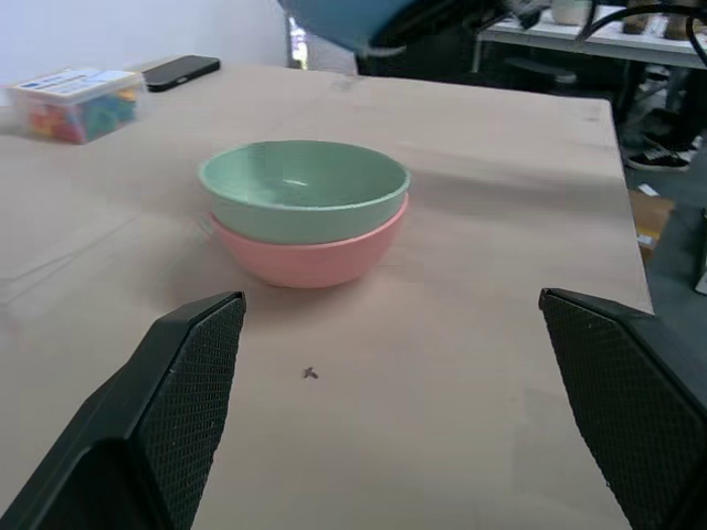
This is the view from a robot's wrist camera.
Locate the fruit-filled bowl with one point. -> Not in view.
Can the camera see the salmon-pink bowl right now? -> Yes.
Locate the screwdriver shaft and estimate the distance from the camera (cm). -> No screwdriver shaft in view.
